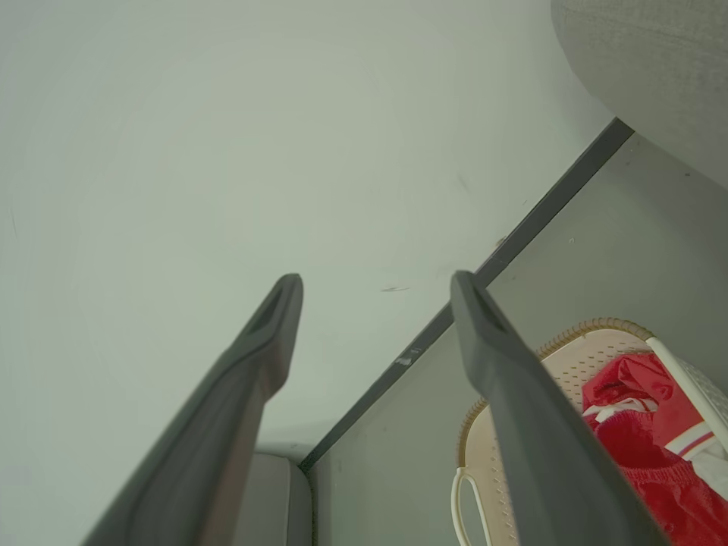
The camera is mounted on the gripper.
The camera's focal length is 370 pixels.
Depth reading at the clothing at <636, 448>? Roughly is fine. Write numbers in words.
Three hundred forty-six millimetres
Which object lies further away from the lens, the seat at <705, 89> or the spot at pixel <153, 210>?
The spot at pixel <153, 210>
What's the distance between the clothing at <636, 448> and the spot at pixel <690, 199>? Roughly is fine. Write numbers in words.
Three hundred fifteen millimetres
